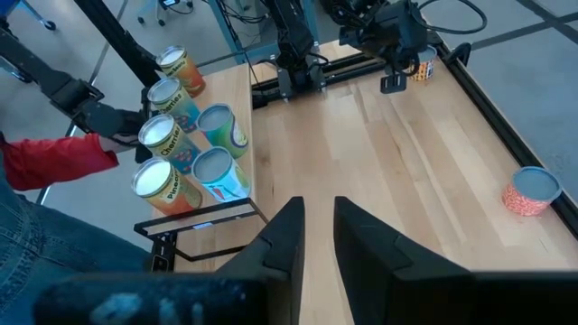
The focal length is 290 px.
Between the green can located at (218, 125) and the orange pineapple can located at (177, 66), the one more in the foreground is the green can.
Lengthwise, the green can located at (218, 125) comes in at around 10.0 cm.
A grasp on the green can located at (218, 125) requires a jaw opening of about 5.6 cm.
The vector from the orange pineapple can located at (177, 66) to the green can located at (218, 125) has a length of 22.9 cm.
